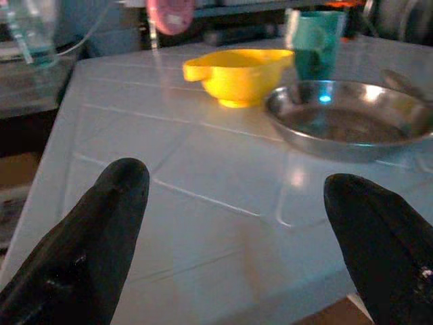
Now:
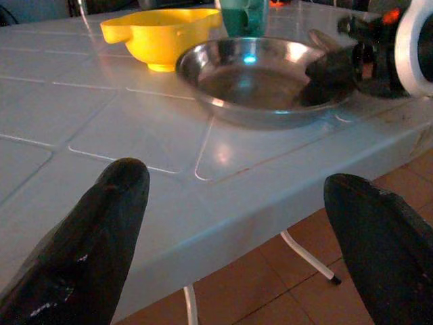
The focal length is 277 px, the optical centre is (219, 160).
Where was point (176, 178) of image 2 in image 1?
[260, 221]
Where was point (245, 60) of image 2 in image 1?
[318, 100]
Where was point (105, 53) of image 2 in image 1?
[176, 85]
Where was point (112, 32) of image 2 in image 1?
[192, 72]
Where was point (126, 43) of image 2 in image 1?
[204, 81]
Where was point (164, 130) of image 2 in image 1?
[242, 168]
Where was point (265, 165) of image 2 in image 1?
hidden
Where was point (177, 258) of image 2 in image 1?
[268, 309]
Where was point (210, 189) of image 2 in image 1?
[295, 237]
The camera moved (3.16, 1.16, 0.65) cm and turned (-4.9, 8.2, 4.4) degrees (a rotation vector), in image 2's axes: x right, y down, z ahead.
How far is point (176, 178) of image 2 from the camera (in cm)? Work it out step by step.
In image 1: (260, 221)
Lens distortion: small
Without the rotation = (260, 221) rotated by (4.9, -8.2, -4.4) degrees = (223, 194)
Disparity in x = 223 - 176 = 47 px
Pixels from centre = 223 - 219 = 4 px
Depth = (focal length × move right - pixels from centre × move ahead) / disparity = (277 × 3.16 - 4 × 0.65) / 47 = (875.32 - 2.6) / 47 = 872.72 / 47 = 18.6 cm
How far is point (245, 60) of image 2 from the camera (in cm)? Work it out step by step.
In image 1: (318, 100)
Lens distortion: small
Without the rotation = (318, 100) rotated by (4.9, -8.2, -4.4) degrees = (271, 72)
Disparity in x = 271 - 245 = 26 px
Pixels from centre = 271 - 219 = 52 px
Depth = (focal length × move right - pixels from centre × move ahead) / disparity = (277 × 3.16 - 52 × 0.65) / 26 = (875.32 - 33.8) / 26 = 841.52 / 26 = 32.4 cm
